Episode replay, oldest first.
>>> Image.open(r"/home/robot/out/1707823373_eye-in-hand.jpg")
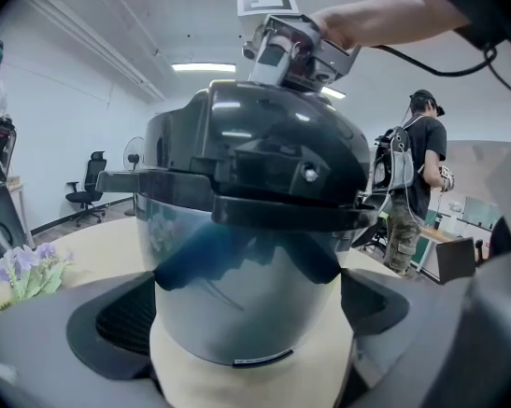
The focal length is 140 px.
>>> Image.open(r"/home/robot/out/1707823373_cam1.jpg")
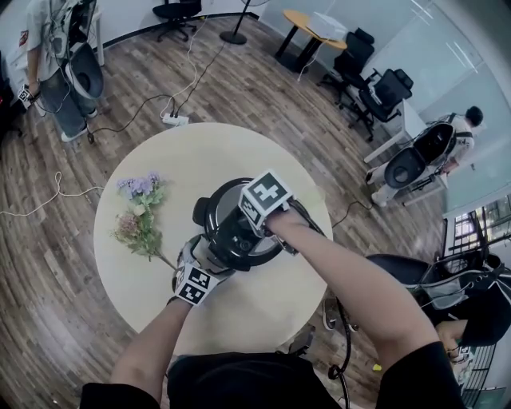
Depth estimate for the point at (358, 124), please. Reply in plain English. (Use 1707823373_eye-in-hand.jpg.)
The point at (358, 124) sits about 11.0 ft away.
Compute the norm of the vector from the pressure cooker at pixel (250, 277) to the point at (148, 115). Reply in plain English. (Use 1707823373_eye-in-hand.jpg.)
Straight line: 16.4 ft.
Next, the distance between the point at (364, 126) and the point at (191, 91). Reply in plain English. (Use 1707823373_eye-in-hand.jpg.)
I'd say 16.7 ft.
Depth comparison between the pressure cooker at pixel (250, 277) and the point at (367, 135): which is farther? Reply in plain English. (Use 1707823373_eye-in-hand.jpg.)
The point at (367, 135).
